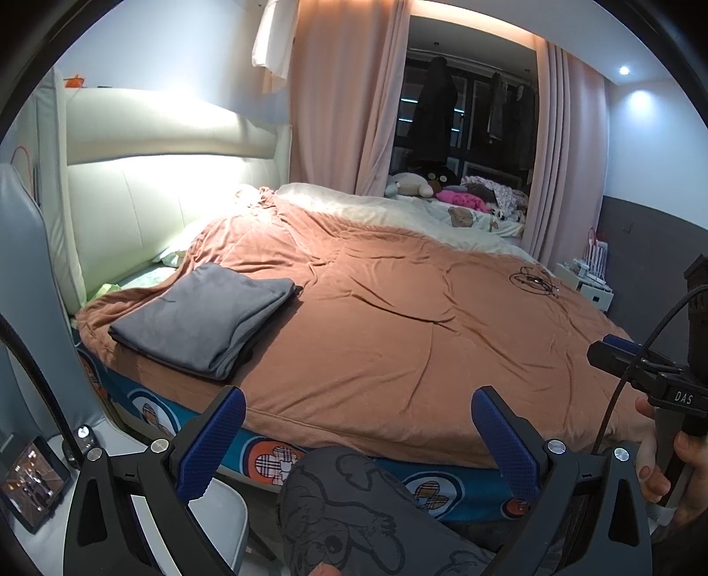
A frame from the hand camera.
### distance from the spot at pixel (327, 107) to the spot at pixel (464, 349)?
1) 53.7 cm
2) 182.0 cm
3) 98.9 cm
2)

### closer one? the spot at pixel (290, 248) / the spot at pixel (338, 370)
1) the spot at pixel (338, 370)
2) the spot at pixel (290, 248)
1)

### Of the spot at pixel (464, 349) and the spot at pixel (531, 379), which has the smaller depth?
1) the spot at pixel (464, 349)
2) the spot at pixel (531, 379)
2)

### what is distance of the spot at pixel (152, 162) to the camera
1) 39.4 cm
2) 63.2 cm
2)

